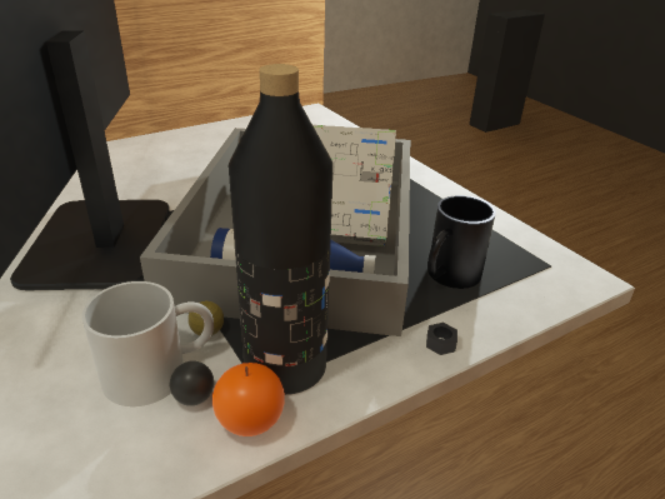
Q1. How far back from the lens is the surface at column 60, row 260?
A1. 0.716 metres.

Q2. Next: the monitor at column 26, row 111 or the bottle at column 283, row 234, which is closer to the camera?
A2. The bottle.

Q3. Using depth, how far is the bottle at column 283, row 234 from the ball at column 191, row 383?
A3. 0.179 metres.

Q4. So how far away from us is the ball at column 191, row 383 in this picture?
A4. 0.517 metres.

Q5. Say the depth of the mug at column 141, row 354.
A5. 0.505 metres.

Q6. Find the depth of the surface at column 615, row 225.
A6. 2.563 metres.

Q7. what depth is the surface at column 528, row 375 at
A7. 1.763 metres.

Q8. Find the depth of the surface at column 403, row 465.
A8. 1.475 metres.

